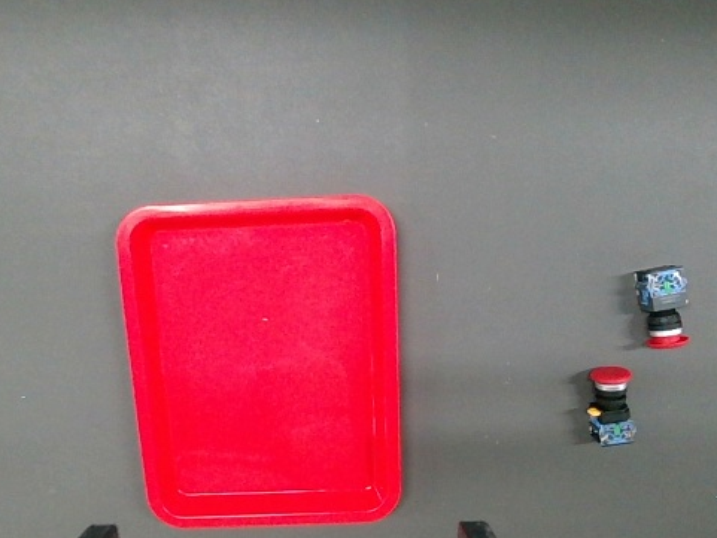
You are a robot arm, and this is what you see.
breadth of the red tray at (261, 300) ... 27 centimetres
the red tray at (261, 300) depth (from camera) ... 59 centimetres
